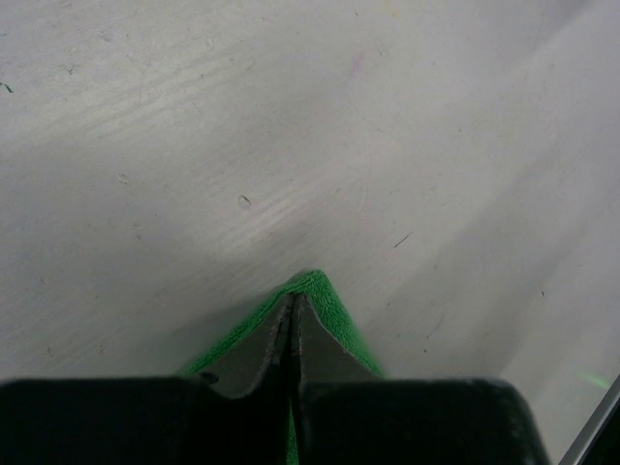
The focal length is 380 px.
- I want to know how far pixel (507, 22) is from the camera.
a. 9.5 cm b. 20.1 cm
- b
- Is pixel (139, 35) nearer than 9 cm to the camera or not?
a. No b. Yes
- a
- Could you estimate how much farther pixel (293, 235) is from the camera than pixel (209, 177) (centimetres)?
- 2.0 cm
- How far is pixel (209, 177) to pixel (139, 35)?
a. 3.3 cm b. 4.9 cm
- b
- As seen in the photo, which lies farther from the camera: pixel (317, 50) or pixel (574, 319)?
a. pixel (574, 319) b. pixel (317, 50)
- a
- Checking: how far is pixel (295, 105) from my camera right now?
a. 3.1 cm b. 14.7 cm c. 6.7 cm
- b
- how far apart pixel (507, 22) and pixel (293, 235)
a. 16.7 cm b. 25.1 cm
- a
